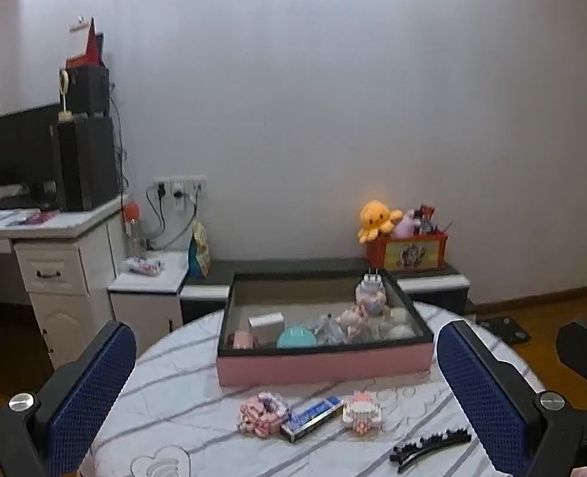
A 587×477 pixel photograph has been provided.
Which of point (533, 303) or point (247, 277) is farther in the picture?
point (533, 303)

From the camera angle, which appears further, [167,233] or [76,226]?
[167,233]

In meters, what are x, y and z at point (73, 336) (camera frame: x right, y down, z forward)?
(-0.814, 0.376, 1.149)

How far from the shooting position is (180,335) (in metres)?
0.519

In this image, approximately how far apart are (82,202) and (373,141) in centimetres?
121.7

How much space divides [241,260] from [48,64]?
135.9 centimetres

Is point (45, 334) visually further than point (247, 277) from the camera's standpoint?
Yes

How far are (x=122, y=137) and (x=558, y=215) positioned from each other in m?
2.297

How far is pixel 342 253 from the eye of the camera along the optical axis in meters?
1.652

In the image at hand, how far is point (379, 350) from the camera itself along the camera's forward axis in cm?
41.9

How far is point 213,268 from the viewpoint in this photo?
1535 millimetres

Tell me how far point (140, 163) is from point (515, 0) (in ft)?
6.728

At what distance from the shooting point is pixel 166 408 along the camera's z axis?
0.367m

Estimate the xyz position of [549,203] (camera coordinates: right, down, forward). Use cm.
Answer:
(141.2, -17.1, 163.7)

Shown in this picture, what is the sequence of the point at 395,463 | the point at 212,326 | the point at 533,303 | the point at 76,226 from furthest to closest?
1. the point at 533,303
2. the point at 76,226
3. the point at 212,326
4. the point at 395,463

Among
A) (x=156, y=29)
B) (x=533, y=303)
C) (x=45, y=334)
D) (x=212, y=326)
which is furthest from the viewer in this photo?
(x=533, y=303)

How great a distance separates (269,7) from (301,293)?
128.4cm

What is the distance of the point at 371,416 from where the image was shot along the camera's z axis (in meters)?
0.343

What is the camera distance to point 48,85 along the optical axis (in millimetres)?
1344

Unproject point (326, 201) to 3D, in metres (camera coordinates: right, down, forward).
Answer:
(0.142, -0.162, 1.576)

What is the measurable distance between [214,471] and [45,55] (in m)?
1.870

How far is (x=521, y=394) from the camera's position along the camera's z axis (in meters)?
0.068

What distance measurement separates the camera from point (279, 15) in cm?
133.7
